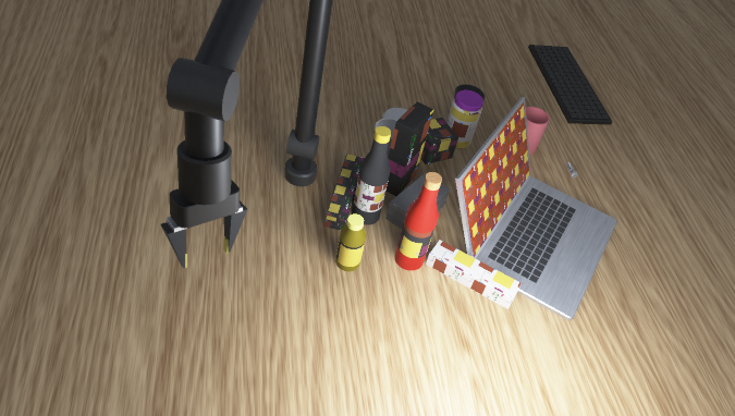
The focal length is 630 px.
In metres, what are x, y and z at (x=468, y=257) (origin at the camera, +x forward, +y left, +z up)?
(1.255, -0.203, -0.099)

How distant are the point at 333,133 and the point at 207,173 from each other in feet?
2.775

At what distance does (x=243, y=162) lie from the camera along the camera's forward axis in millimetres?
1399

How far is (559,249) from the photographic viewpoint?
1.338 m

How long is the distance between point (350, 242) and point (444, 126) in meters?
0.456

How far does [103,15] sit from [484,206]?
1.140m

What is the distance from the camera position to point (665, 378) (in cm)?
116.5

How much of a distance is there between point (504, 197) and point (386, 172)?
0.993ft

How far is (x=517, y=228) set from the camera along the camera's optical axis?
1.364 m

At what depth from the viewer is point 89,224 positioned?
1.225 m

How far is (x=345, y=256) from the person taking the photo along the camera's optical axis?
120.3 centimetres

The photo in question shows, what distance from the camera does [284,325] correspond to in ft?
3.714

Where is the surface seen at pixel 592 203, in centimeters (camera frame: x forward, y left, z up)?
(147.6, -53.5, 1.2)

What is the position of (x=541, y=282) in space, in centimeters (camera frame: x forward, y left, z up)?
(126.9, -35.5, -15.2)

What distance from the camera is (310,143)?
4.269 ft

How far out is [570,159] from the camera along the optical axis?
157.6 centimetres

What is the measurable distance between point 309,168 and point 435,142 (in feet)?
0.970

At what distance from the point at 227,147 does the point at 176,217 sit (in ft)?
0.321
